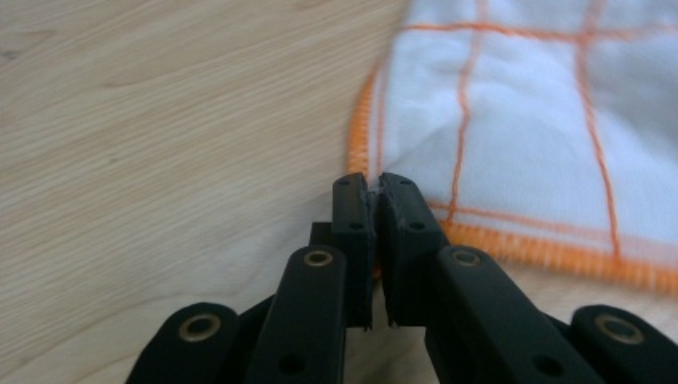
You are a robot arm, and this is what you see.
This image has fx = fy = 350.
Operator: Not the pixel distance, the real one: how far is point (645, 184) from point (320, 200)? A rough figure will do.
Robot: 4 inches
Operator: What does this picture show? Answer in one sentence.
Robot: My black gripper is at the corner of a white cloth with orange lines and orange edging, lying on a light wooden surface.
Operator: From this vantage point, how far off is the hem at pixel (560, 253)? A rough figure will do.
Robot: 4 inches
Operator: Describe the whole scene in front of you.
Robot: A white cloth with orange stitching lies on a pale wood-grain surface, filling the upper right of the view. My black gripper reaches in from the bottom, with its two fingers close together at the corner of the cloth. The rest of the surface, to the left, is mostly bare.
Operator: How far does point (509, 204) sit from point (331, 61)? A rough figure will do.
Robot: 4 inches
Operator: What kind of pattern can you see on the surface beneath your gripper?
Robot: A light wood grain
